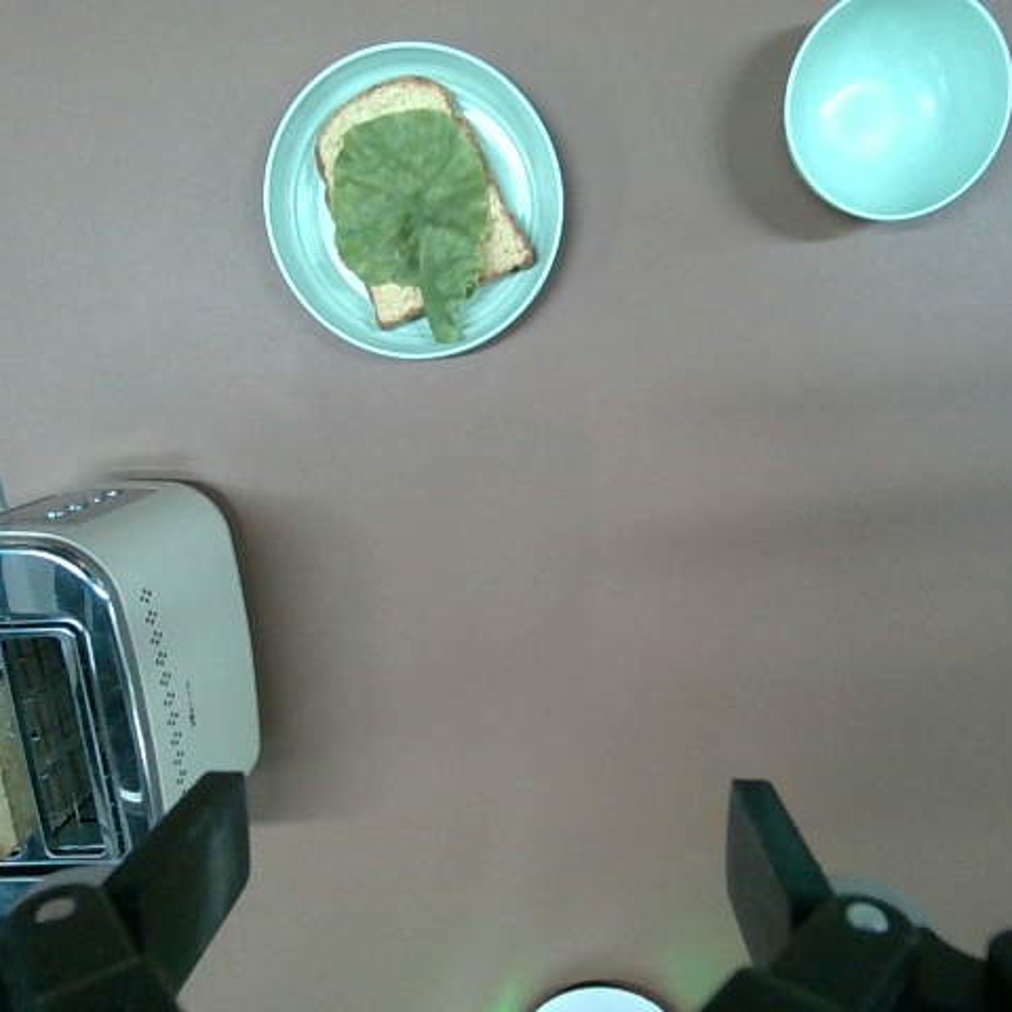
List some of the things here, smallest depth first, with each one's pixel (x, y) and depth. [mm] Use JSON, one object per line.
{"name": "green lettuce leaf", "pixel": [410, 203], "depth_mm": 531}
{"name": "light turquoise plate", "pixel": [521, 154], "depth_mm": 540}
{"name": "bread slice", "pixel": [507, 247], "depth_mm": 541}

